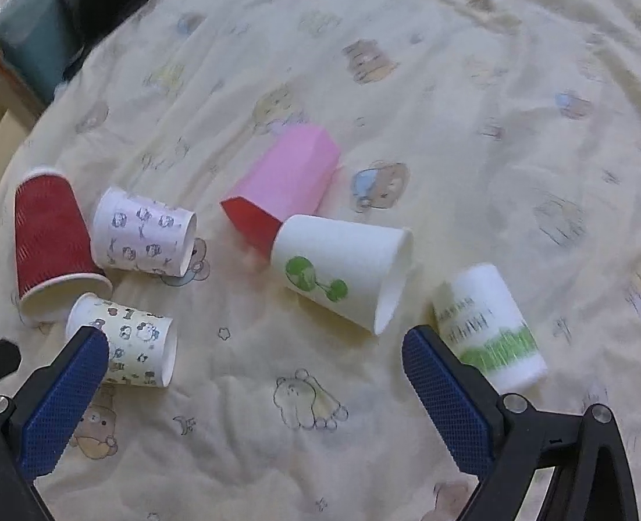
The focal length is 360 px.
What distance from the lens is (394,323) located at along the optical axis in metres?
0.253

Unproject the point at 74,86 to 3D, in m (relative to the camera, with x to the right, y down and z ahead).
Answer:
(-0.327, -0.235, 0.359)

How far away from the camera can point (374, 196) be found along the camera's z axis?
0.957 feet

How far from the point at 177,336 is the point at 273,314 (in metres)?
0.080

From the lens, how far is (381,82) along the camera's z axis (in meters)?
0.342

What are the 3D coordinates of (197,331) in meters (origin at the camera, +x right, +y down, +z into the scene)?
(-0.094, 0.057, 0.265)

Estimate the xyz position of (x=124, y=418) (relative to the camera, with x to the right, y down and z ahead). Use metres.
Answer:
(-0.150, 0.133, 0.237)

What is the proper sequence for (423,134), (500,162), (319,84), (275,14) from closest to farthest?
(500,162) < (423,134) < (319,84) < (275,14)

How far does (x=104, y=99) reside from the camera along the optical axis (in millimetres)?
337

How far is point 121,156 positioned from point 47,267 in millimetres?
170

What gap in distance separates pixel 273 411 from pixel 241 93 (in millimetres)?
323

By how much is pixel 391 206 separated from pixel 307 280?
4.06 inches

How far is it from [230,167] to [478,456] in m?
0.314

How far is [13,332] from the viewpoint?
25.2 cm

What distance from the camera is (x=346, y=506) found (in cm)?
20.8

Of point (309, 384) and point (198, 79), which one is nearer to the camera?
point (309, 384)

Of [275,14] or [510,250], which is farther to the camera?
[275,14]

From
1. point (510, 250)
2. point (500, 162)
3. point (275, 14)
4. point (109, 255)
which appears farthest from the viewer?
point (275, 14)

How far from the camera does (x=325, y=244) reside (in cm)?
22.4

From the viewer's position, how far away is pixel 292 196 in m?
0.253

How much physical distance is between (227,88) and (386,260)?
290 millimetres

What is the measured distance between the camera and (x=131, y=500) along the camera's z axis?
20.2 centimetres
